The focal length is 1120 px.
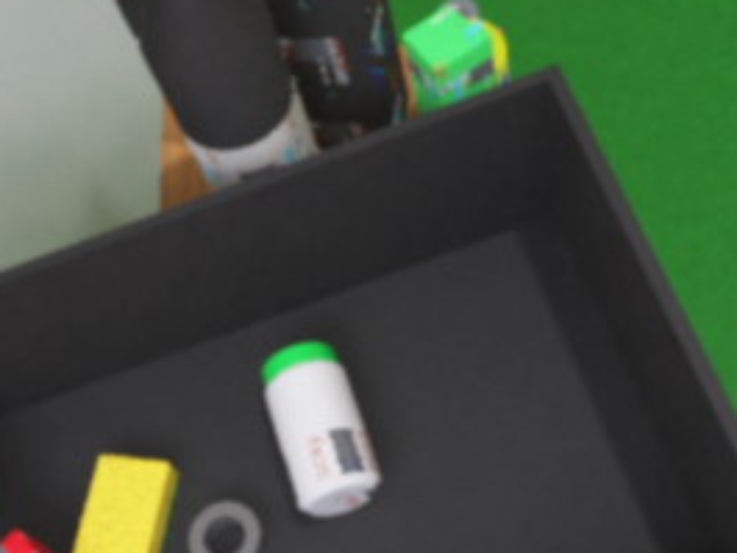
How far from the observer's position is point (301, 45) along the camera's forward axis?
86.0cm

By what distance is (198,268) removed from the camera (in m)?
0.814

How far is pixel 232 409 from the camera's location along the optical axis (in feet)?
2.849

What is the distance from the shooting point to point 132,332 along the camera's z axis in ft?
2.810

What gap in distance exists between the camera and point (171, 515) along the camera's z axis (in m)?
0.832

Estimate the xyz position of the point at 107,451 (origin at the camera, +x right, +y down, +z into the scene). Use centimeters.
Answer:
(-20.6, 13.7, 86.9)

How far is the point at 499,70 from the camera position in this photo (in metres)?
0.867

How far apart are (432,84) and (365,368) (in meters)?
0.224

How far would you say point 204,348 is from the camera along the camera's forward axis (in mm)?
899

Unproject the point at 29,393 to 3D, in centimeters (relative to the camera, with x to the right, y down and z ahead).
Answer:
(-27.0, 9.3, 88.3)

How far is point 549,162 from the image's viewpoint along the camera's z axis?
0.841m

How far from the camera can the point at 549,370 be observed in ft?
2.754

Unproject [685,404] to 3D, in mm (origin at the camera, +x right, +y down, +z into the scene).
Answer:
(195, 79, 692)
